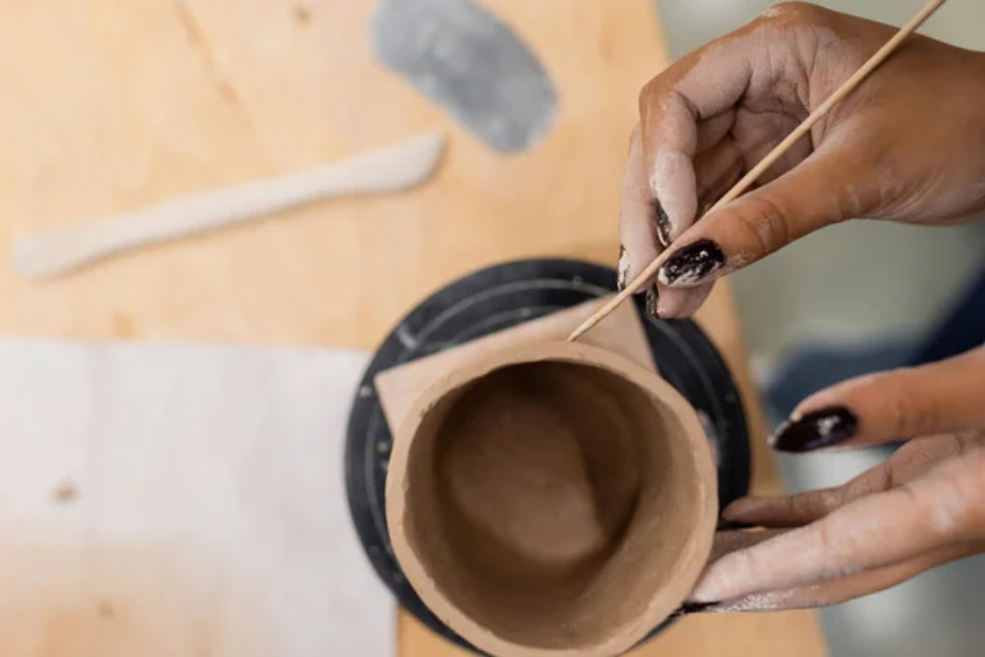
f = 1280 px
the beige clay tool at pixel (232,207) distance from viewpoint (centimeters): 46
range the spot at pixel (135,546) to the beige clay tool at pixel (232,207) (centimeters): 12
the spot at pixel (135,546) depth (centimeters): 45
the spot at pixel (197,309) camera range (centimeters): 46
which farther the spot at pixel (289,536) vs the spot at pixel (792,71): spot at pixel (289,536)
